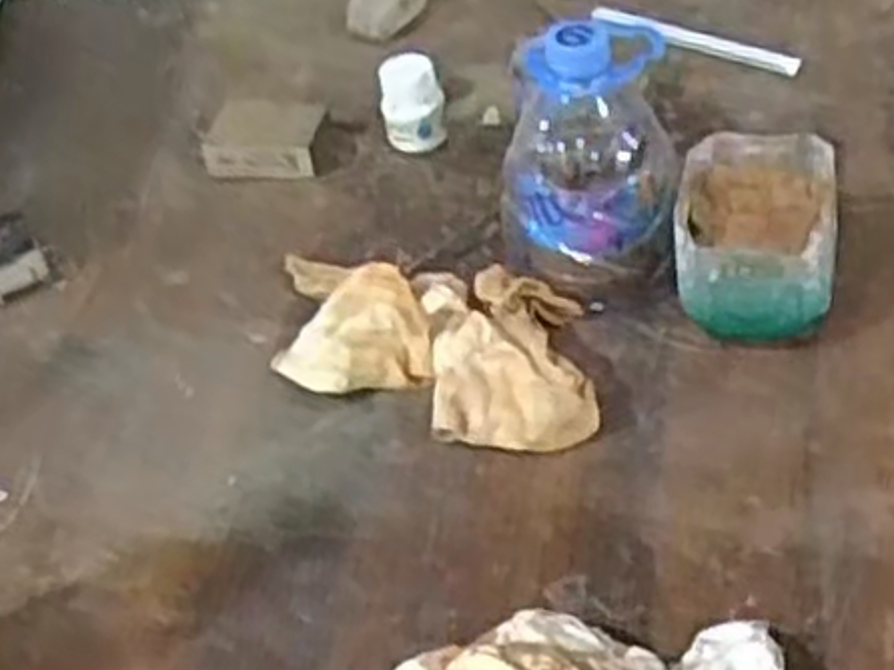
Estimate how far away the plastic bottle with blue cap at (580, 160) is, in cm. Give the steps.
Edges: (606, 23), (574, 295)
Real span ≈ 14.1 cm
Span in the image = √((606 − 574)² + (295 − 23)²) = 274 px
Focal length ≈ 1380 px
Distance from the camera = focal length × real span ÷ span in the image = 1380 × 14.1 ÷ 274 = 71.0 cm
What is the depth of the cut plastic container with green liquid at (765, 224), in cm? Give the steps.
Edges: (755, 134), (755, 343)
Real span ≈ 10.6 cm
Span in the image = 343 − 134 = 209 px
Distance from the camera = focal length × real span ÷ span in the image = 1380 × 10.6 ÷ 209 = 70.0 cm
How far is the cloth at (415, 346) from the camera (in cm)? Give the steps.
Edges: (270, 362), (600, 406)
Real span ≈ 16.9 cm
Span in the image = √((600 − 270)² + (406 − 362)²) = 333 px
Distance from the camera = focal length × real span ÷ span in the image = 1380 × 16.9 ÷ 333 = 70.0 cm
